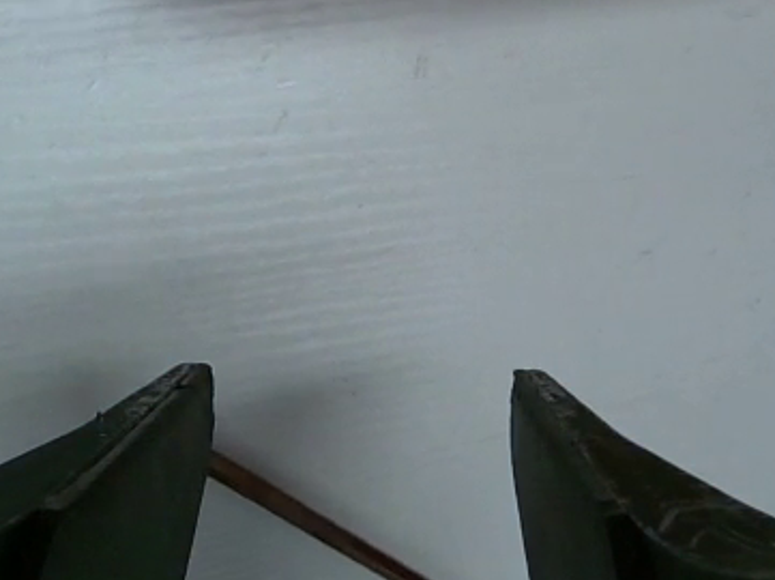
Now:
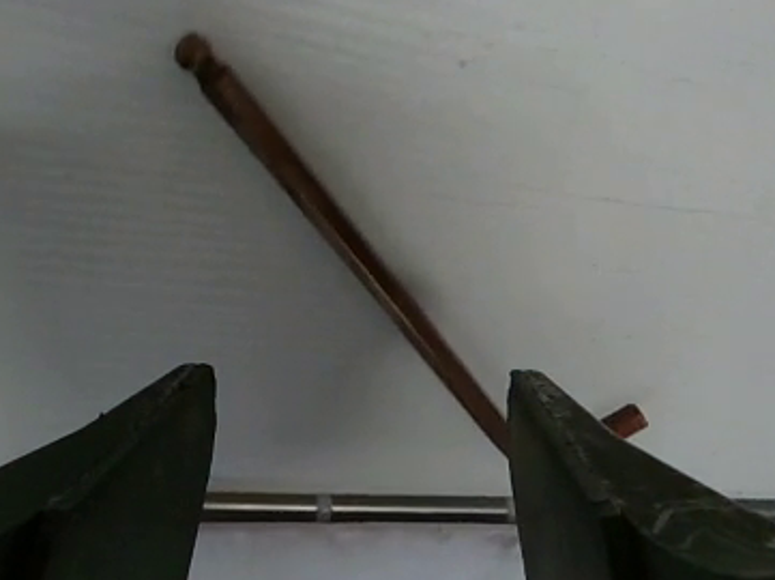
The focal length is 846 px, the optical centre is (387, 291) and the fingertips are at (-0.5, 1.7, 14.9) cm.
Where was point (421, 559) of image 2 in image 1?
out of view
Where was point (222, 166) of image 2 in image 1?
[228, 511]
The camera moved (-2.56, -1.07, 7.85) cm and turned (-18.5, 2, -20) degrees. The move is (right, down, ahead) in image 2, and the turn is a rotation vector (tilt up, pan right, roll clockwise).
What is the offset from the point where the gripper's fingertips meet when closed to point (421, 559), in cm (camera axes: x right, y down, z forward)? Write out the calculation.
In image 1: out of view, so can't triangulate
Estimated depth ~ 23.5 cm
Right of the camera = (x - centre x) * depth / focal length = (421 - 387) * 23.5 / 846 = 0.9 cm
Down from the camera = (y - centre y) * depth / focal length = (559 - 291) * 23.5 / 846 = 7.4 cm
Offset = (right, down, depth) - fingertips = (0.9, 7.4, 23.5) - (-0.5, 1.7, 14.9) = (1.4, 5.7, 8.6) cm
Is that point where the fingertips would close? no
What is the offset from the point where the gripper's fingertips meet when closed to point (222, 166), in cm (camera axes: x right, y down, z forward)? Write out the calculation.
In image 1: (228, 511)
Lens distortion: small
Corrected for the turn = (228, 511) rotated by (18.5, -2, 20) degrees = (183, 167)
Shift in x = 183 - 222 = -39 px
Pixels from centre = 183 - 387 = -204 px
Depth = (focal length * move right - pixels from centre * move ahead) / shift = (846 * (-2.56) - (-204) * 7.85) / (-39) = (-2165.76 - (-1601.4)) / (-39) = -564.36 / (-39) = 14.5 cm
Right of the camera = (x - centre x) * depth / focal length = (222 - 387) * 14.5 / 846 = -2.8 cm
Down from the camera = (y - centre y) * depth / focal length = (166 - 291) * 14.5 / 846 = -2.1 cm
Offset = (right, down, depth) - fingertips = (-2.8, -2.1, 14.5) - (-0.5, 1.7, 14.9) = (-2.3, -3.8, -0.4) cm
Is that point where the fingertips would close? no
